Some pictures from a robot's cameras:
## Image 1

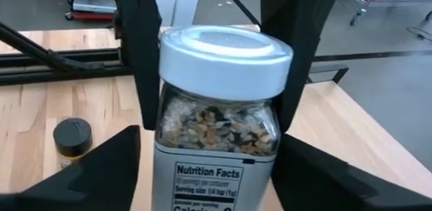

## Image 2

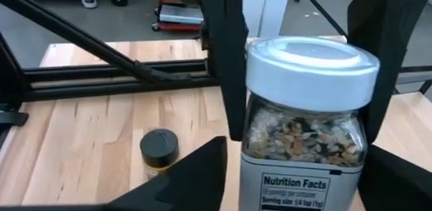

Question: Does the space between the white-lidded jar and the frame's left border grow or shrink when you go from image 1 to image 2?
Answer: Grow

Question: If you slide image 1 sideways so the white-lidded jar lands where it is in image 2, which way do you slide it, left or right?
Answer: Right

